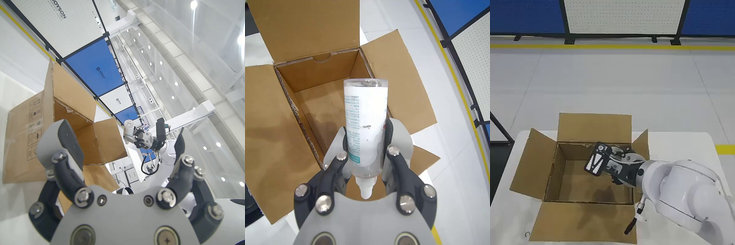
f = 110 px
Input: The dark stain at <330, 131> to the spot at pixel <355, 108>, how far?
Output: 35.2cm
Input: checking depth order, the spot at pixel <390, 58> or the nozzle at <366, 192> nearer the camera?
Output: The nozzle at <366, 192>
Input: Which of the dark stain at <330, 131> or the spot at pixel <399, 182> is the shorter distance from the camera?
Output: The spot at pixel <399, 182>
